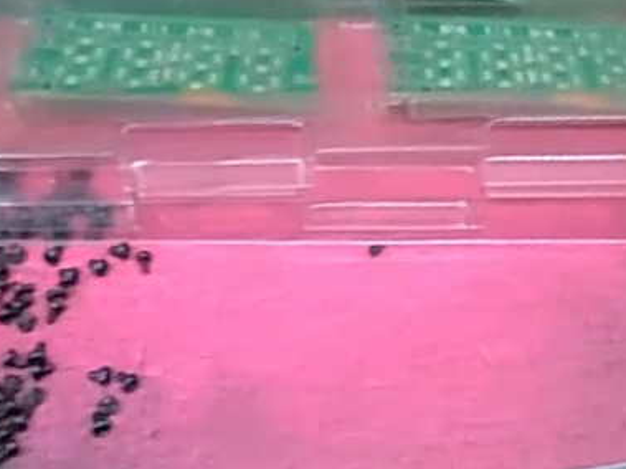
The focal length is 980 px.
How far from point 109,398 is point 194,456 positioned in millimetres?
28

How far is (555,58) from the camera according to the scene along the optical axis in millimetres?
317

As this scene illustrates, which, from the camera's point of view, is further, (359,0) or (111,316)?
(359,0)

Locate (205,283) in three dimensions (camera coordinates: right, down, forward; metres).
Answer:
(-0.031, 0.014, 0.285)

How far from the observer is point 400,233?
0.295m

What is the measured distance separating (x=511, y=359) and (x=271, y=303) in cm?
6.9

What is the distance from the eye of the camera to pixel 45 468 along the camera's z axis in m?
0.259

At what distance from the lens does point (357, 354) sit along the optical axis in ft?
0.898

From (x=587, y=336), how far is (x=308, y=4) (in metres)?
0.140

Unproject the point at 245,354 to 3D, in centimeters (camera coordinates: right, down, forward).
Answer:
(-1.9, 3.3, 27.4)

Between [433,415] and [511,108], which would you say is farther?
[511,108]

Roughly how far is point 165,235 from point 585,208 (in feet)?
0.418

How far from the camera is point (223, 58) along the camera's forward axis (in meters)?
0.315

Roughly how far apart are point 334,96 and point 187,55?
55 mm

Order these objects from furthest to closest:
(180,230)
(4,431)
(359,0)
(359,0)
(180,230)
(4,431)

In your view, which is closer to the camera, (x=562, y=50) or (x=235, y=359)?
(x=235, y=359)

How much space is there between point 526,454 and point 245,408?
7.5 cm

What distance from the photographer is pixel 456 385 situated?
269 mm

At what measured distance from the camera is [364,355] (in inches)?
10.76

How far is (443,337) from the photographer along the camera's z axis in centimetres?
27.5

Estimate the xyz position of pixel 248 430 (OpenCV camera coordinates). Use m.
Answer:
(-0.017, 0.052, 0.264)

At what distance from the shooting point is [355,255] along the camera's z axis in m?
0.290

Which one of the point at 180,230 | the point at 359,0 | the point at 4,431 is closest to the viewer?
the point at 4,431
